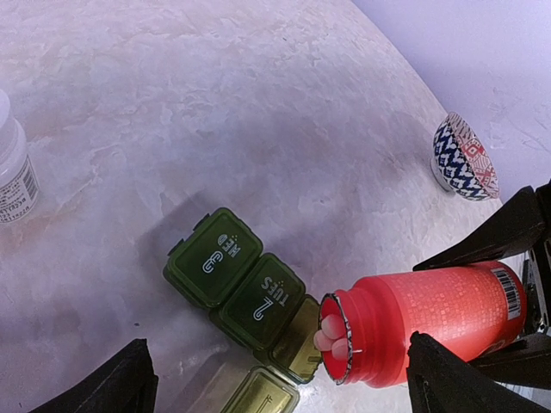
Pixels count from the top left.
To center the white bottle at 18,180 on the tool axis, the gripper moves 10.1cm left and 5.8cm up.
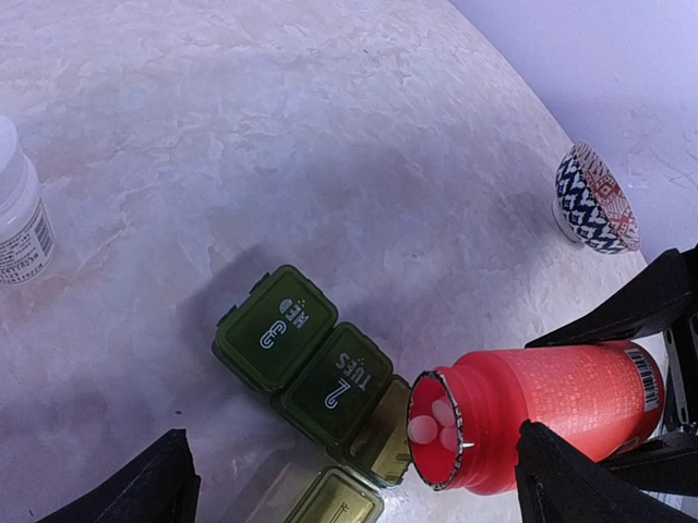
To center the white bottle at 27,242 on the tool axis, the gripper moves 10.3cm left and 5.2cm up.
